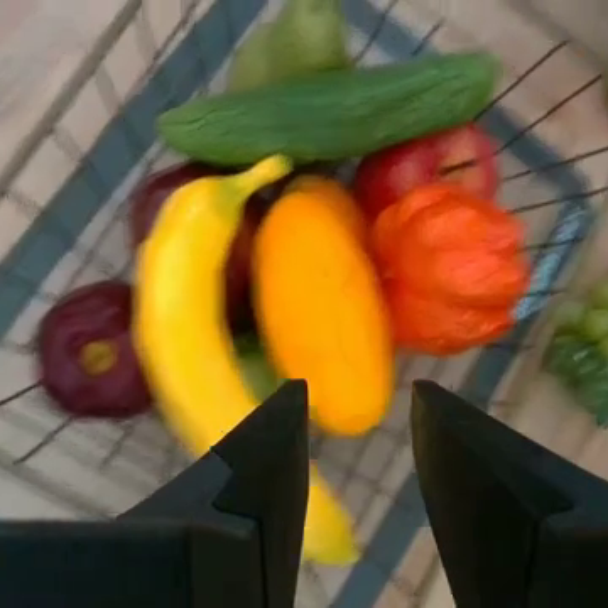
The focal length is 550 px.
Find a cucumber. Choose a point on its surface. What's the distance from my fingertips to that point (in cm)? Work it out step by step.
Where the fingertips would meet: pixel (359, 404), depth ≈ 11.0 cm
Cucumber: pixel (335, 115), depth ≈ 25.1 cm
Ahead = object depth - fingertip depth = 25.1 - 11.0 = 14.1 cm
Right of the fingertips ≈ 0.2 cm
Down from the fingertips ≈ -10.8 cm
Distance = √(ahead² + right² + down²) = √(14.1² + 0.2² + (-10.8)²) = 17.8 cm
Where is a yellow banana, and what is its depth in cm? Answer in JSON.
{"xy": [181, 330], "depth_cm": 21.6}
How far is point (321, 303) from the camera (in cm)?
22.5
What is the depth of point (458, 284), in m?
0.224
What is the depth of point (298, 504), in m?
0.083
